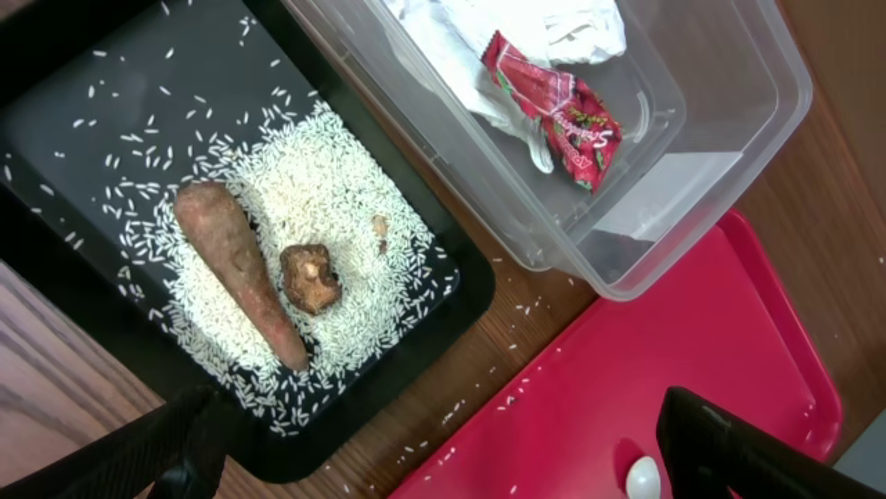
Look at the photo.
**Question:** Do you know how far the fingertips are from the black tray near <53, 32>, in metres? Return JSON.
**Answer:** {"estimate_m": 0.271}

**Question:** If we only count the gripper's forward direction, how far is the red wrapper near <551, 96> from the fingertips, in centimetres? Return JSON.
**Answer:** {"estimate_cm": 24.0}

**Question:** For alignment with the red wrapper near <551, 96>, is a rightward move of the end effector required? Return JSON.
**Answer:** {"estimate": true}

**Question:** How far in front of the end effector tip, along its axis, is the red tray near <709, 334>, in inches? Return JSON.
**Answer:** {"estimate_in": 9.8}

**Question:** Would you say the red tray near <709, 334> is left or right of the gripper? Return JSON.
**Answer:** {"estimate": "right"}

